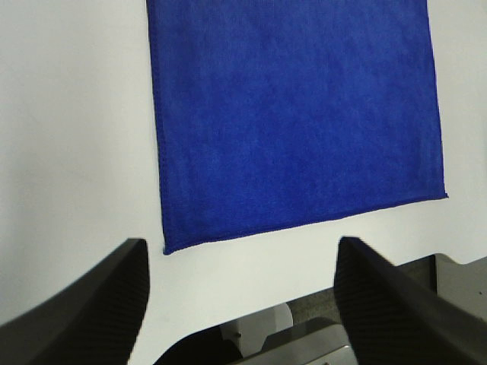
Query: Horizontally speaking, is the towel at (297, 115) right of the tool tip? (yes/no)
Result: yes
Query: How far should I advance the hand so its fingertips are level with the towel at (297, 115), in inches?
Result: 8.4
